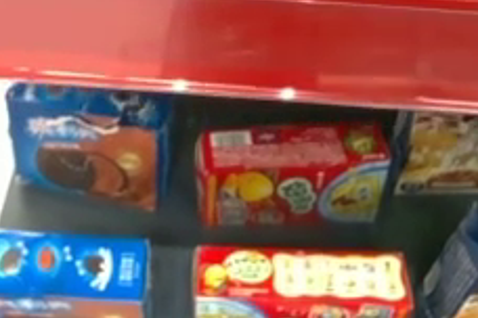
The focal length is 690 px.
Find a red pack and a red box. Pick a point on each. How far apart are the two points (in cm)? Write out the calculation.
Red pack: at (281, 298), depth ≈ 49.5 cm
Red box: at (286, 174), depth ≈ 57.6 cm
Offset in the image plane ≈ 7.8 cm
Depth offset = 57.6 − 49.5 = 8.1 cm
Distance = √(offset in the image plane² + depth offset²) = √(7.8² + 8.1²) = 11.2 cm
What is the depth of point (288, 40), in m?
0.232
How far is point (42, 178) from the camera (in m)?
0.641
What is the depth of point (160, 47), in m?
0.237
